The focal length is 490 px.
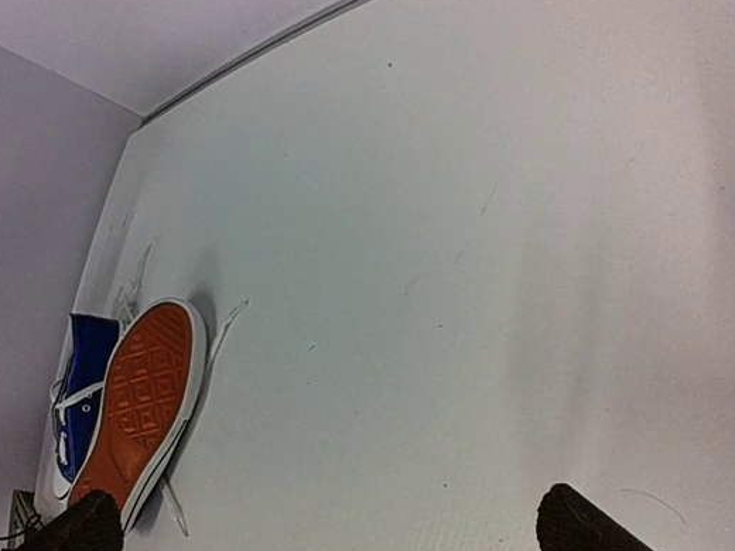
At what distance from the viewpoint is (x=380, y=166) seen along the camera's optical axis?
0.337 meters

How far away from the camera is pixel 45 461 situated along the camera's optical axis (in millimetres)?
647

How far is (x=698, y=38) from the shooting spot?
0.205m

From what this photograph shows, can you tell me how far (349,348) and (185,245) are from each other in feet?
0.913

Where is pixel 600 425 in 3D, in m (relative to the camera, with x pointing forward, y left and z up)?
(0.194, -0.104, -0.066)

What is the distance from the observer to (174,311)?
40.3 centimetres

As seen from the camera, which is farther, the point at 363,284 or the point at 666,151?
the point at 363,284

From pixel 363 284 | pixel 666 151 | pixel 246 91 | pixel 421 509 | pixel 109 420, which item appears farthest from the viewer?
pixel 246 91

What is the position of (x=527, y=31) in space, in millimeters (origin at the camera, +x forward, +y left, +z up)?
(285, -109, 160)

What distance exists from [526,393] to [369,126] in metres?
0.230

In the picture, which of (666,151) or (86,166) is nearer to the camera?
(666,151)

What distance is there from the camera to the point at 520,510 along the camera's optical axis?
20.4 cm

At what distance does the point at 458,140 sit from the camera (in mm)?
298

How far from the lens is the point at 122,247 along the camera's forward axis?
2.093 ft

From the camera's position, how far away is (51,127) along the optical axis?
71.3 cm

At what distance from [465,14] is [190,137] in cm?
40.7

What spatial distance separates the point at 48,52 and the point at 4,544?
0.877 meters

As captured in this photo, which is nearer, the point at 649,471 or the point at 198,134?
the point at 649,471

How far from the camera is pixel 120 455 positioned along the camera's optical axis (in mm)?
384

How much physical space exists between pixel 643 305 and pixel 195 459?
1.154 feet

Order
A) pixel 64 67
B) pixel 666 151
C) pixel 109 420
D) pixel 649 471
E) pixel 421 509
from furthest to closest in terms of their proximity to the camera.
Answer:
pixel 64 67
pixel 109 420
pixel 421 509
pixel 666 151
pixel 649 471

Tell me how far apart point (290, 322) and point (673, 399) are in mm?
254

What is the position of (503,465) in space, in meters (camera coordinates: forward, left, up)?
(0.217, -0.067, -0.091)
